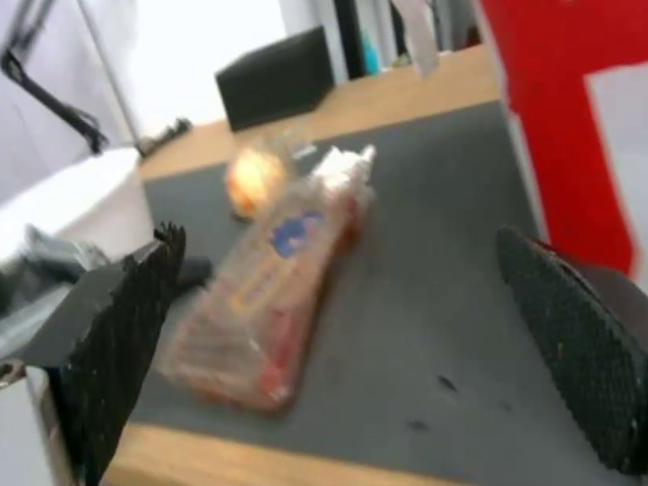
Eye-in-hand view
**Question:** How far into the scene is the point at x=529, y=436, counting from the camera (inches)? No need to be exact.
**Answer:** 8

**Question:** How far into the scene is the point at x=255, y=454, counting from the camera (inches)? No need to be exact.
**Answer:** 9

**Question:** How far into the scene is the point at x=185, y=111, counting from the camera (inches)? No need to be exact.
**Answer:** 39

**Question:** How far into the scene is the point at x=195, y=87, counting from the camera (inches)? No need to be exact.
**Answer:** 38

**Question:** How far into the scene is the point at x=39, y=4, counting from the camera (inches)? No need to be exact.
**Answer:** 30

**Question:** How far into the scene is the point at x=52, y=16, counting from the camera (inches)? No need to be exact.
**Answer:** 37

**Question:** What's the distance to the point at x=385, y=464 from the camera position (inches)? No need to be exact.
**Answer:** 8

